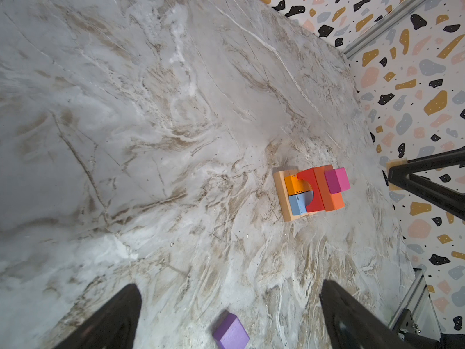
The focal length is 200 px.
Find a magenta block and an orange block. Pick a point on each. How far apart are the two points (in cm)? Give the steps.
Magenta block: pixel (337, 176), depth: about 26.4 cm
Orange block: pixel (333, 200), depth: about 27.3 cm
Gap in the image plane: about 3.1 cm
Depth gap = 27.3 - 26.4 = 0.9 cm
Straight-line distance = sqrt(gap in the image plane^2 + depth gap^2) = sqrt(3.1^2 + 0.9^2) = 3.2 cm
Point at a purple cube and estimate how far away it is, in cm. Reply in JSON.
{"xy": [230, 336], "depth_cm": 20.9}
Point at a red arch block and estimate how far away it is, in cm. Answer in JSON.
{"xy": [306, 175], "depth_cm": 30.1}
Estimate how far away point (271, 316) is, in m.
0.262
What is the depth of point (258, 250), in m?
0.275
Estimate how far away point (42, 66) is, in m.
0.181
